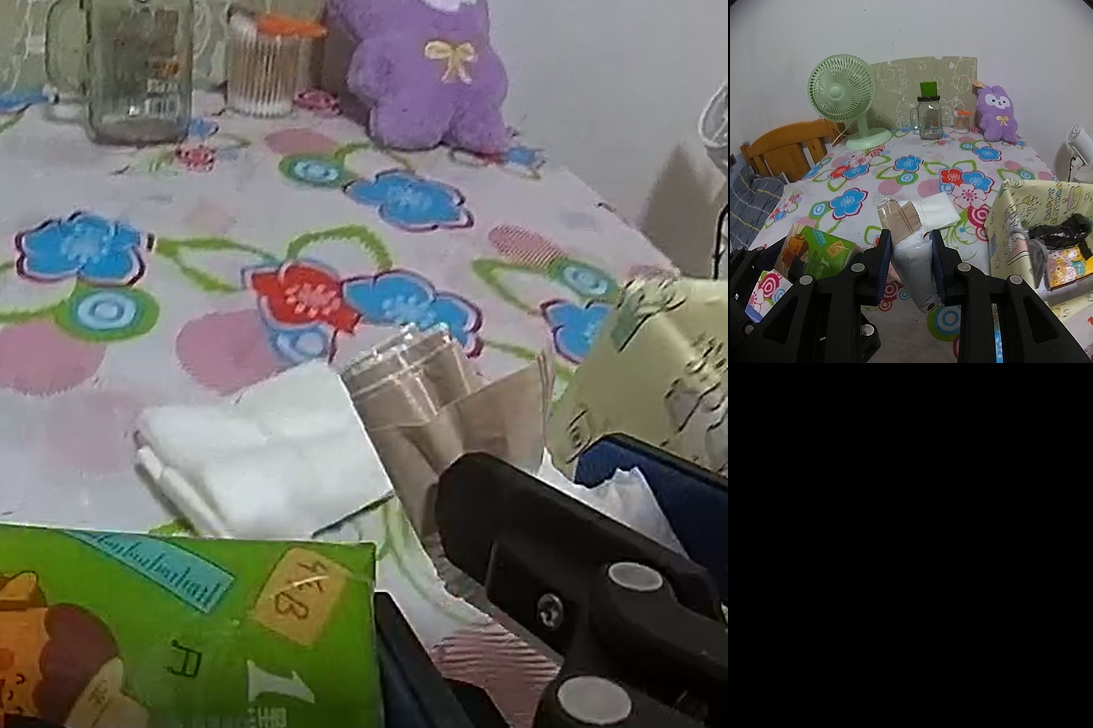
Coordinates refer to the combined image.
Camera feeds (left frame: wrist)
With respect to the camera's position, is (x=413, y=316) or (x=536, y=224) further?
(x=536, y=224)

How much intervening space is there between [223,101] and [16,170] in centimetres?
21.6

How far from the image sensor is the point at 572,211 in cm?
55.9

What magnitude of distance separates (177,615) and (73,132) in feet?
1.73

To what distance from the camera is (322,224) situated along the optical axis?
0.47 meters

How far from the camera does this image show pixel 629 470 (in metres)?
0.14

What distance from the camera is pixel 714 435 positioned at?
204 millimetres

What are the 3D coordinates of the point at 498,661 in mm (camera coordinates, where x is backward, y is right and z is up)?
(-242, 47, -93)

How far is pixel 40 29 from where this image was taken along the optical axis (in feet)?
1.90

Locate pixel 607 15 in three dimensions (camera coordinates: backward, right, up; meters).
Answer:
(-0.763, 0.280, 0.354)

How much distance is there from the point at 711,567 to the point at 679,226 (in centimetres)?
94.1

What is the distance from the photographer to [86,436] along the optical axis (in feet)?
0.94

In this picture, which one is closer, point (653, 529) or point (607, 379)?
point (653, 529)

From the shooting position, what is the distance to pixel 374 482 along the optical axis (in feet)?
0.89

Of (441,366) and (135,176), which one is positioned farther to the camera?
(135,176)

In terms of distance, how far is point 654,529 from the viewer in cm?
13.2

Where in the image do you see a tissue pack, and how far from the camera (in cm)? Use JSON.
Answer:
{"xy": [115, 677], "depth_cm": 8.6}

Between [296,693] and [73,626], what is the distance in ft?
0.09
